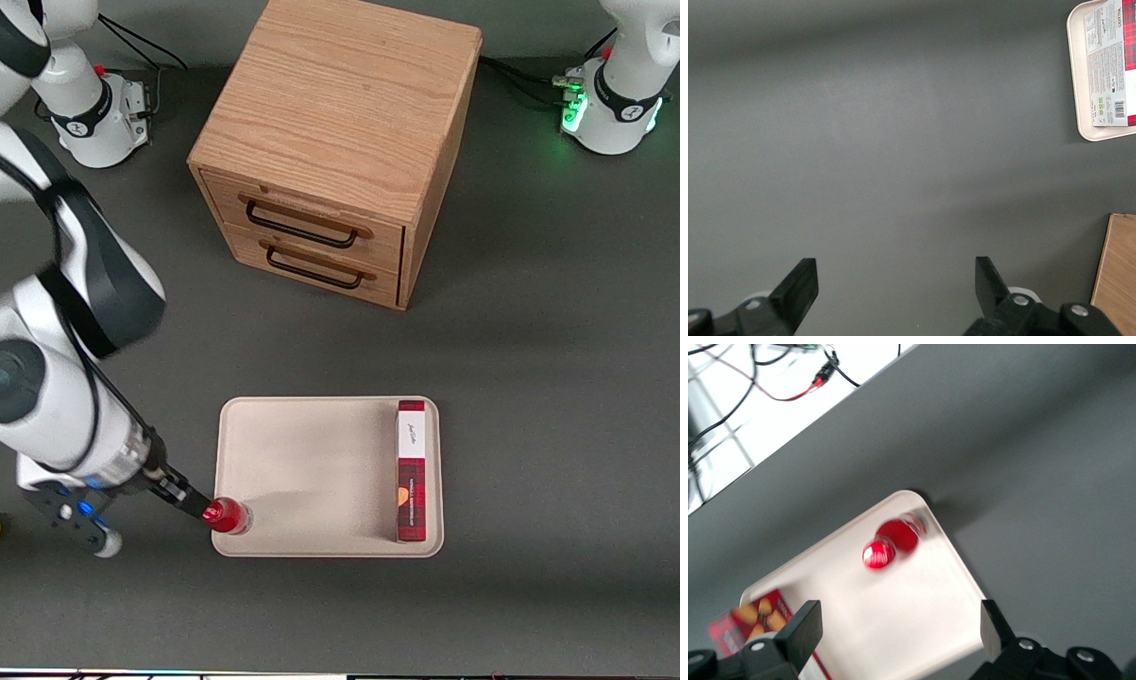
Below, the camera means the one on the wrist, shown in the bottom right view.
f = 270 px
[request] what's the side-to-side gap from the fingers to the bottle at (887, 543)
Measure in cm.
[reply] Left by 1.9 cm
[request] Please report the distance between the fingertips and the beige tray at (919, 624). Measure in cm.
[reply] Around 28.9 cm
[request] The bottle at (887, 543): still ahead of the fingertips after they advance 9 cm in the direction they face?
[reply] Yep
